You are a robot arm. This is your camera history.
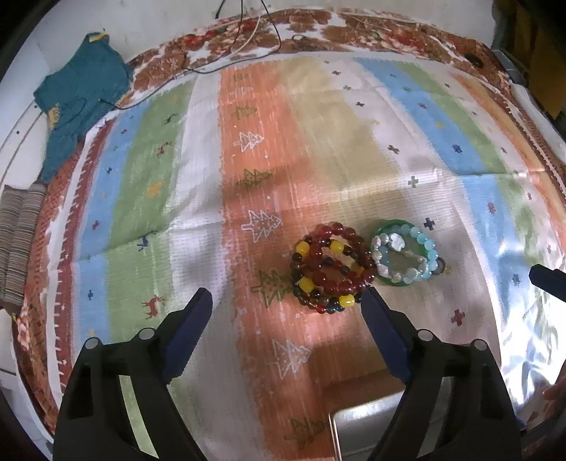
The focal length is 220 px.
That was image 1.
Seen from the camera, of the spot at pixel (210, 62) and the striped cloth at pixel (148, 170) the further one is the spot at pixel (210, 62).
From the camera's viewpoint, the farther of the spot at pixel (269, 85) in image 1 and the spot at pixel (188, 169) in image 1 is the spot at pixel (269, 85) in image 1.
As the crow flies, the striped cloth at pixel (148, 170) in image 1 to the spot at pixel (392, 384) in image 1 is 39 cm.
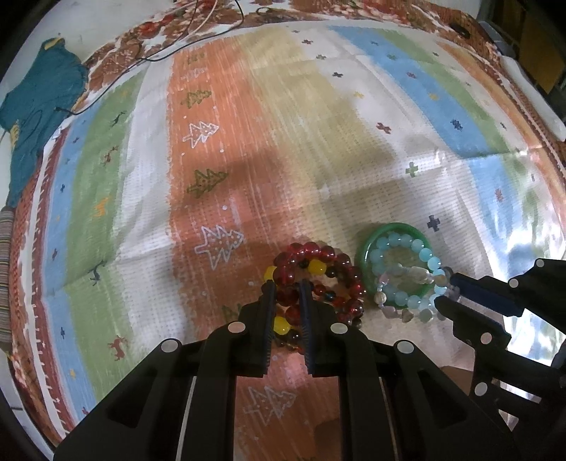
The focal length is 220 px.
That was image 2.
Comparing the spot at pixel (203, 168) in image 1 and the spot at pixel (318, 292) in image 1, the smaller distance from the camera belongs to the spot at pixel (318, 292) in image 1.
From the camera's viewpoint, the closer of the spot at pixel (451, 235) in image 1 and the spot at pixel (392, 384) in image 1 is the spot at pixel (392, 384) in image 1.
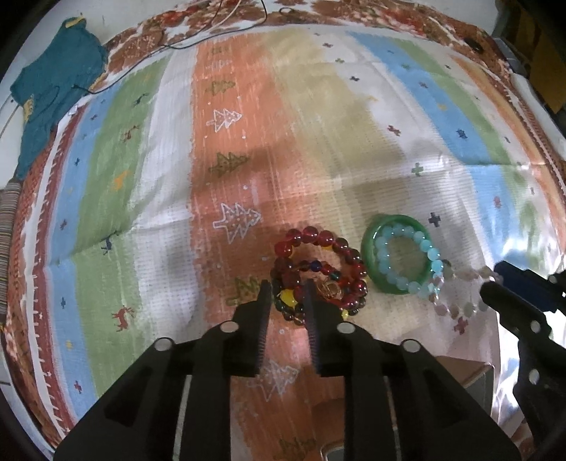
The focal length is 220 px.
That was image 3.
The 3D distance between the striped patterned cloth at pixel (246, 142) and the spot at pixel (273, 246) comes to 11 cm.
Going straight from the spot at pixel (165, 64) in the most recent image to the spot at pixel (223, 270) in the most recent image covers 40 cm.
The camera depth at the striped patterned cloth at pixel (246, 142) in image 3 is 21 cm.
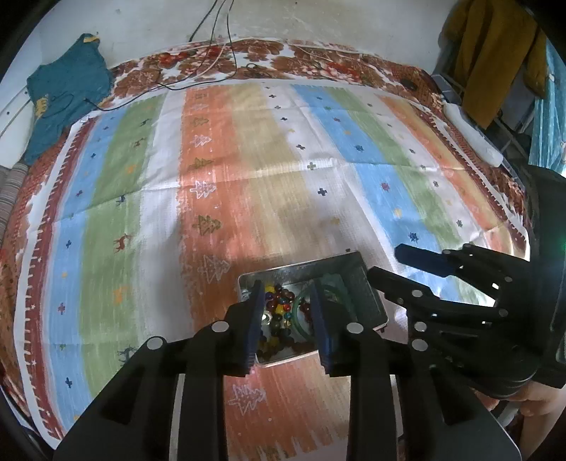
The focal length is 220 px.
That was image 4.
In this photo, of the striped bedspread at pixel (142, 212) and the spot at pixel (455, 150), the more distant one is the spot at pixel (455, 150).
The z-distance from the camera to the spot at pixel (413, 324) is 10 cm.
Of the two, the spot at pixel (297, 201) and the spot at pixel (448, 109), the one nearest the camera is the spot at pixel (297, 201).
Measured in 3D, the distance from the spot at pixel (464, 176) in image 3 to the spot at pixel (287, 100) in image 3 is 24 cm.
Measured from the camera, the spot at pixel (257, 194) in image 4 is 34 cm away.
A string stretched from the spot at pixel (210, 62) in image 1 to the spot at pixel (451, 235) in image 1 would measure 62 cm.
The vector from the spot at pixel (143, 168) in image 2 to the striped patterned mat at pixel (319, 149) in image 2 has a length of 19 cm.
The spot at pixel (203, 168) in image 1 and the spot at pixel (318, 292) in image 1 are 21 cm apart.
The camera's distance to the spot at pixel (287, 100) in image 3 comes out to 23 cm.
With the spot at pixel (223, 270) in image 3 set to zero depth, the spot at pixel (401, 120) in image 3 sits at 5 cm.
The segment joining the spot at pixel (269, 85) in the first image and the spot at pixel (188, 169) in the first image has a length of 22 cm.
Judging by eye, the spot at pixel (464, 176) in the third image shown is 19 cm from the camera.
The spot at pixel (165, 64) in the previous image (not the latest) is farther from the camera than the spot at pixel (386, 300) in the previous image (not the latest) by 10 cm.
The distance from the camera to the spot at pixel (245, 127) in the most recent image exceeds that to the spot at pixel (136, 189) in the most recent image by 12 cm.
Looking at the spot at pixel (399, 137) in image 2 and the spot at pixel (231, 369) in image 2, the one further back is the spot at pixel (399, 137) in image 2.
